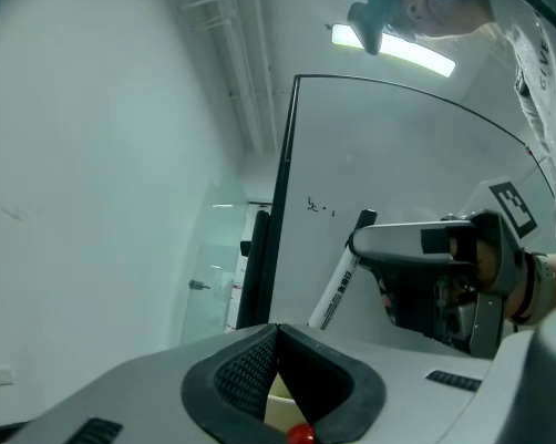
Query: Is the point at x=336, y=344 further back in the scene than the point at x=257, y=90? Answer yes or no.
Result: No.
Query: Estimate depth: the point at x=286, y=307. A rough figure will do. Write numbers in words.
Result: Two hundred seven millimetres.
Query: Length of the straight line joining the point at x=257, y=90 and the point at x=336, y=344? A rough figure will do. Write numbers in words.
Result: Three thousand one hundred sixty-one millimetres.
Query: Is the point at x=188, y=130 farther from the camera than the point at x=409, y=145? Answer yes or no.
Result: Yes.
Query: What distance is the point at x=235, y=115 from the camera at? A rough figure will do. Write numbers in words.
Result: Two thousand six hundred seventy-three millimetres.
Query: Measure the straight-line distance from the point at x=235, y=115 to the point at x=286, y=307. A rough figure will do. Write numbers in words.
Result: Three thousand two hundred forty-nine millimetres.
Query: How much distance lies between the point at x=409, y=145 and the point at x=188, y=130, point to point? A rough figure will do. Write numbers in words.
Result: One thousand nine hundred ninety-nine millimetres.
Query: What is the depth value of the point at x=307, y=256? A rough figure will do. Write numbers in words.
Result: Two hundred thirty-five millimetres.
